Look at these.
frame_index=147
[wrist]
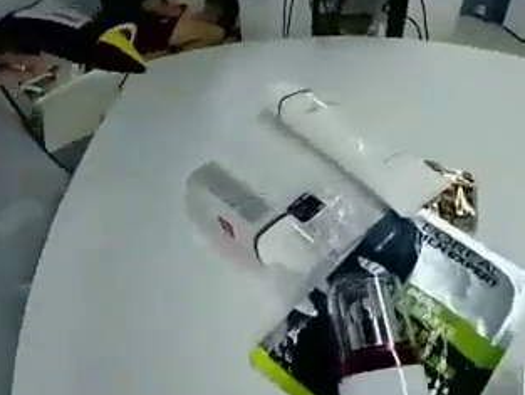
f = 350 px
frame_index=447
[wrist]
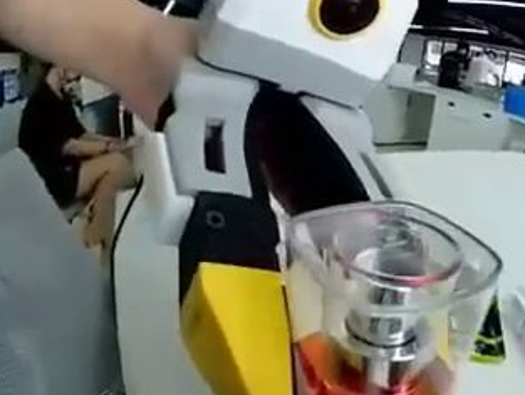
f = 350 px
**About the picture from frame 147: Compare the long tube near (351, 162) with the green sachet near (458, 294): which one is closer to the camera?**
the green sachet

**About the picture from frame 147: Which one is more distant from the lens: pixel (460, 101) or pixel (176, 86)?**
pixel (176, 86)

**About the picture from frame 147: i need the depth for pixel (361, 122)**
327 millimetres

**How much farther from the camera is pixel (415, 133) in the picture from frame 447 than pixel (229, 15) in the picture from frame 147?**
1976 millimetres

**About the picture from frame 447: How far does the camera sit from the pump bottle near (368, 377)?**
63 millimetres

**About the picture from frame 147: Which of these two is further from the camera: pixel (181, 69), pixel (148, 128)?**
pixel (181, 69)

